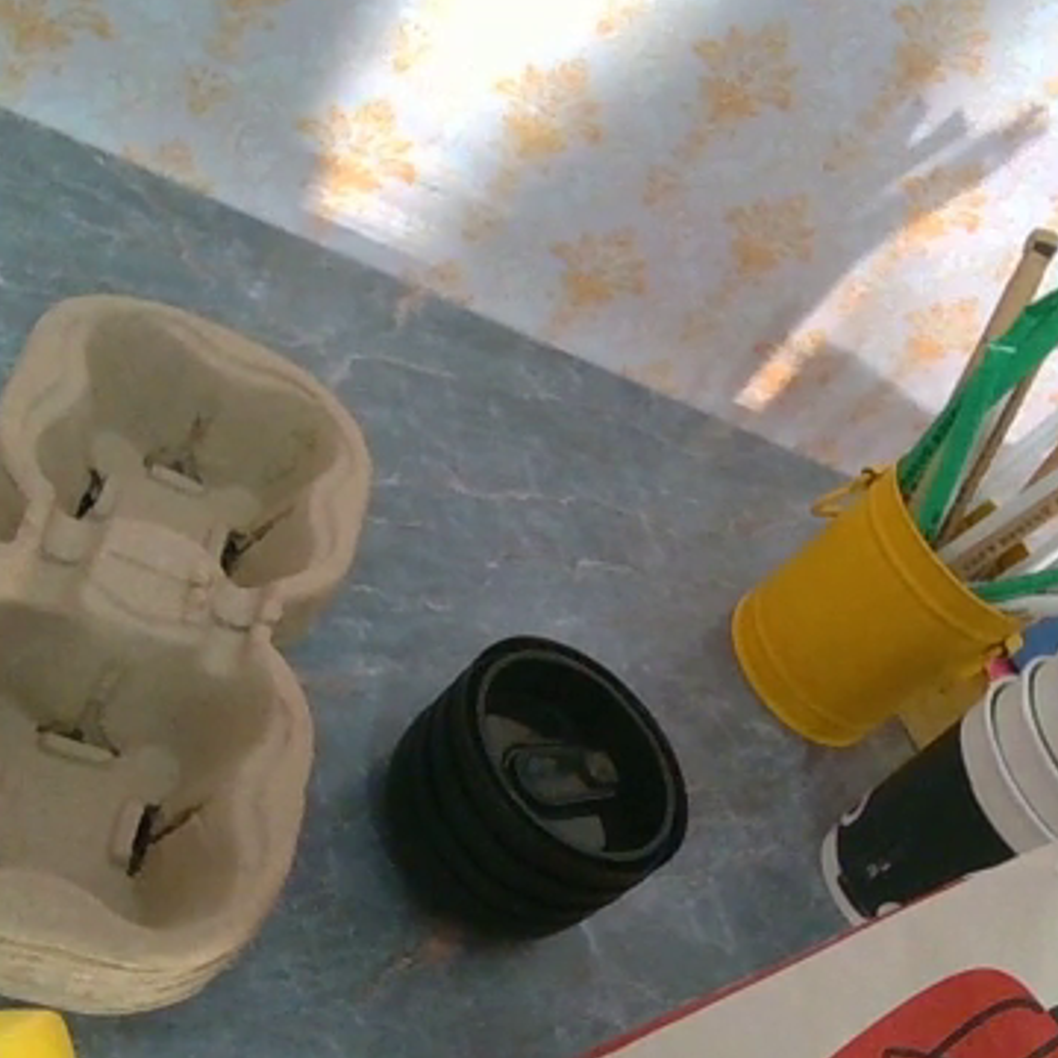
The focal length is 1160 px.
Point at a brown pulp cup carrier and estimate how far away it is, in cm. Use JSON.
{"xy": [48, 812], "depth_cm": 29.8}
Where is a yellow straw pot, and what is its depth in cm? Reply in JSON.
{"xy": [859, 627], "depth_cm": 51.9}
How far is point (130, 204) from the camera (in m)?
0.488
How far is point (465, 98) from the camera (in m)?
0.536
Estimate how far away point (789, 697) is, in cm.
55.1
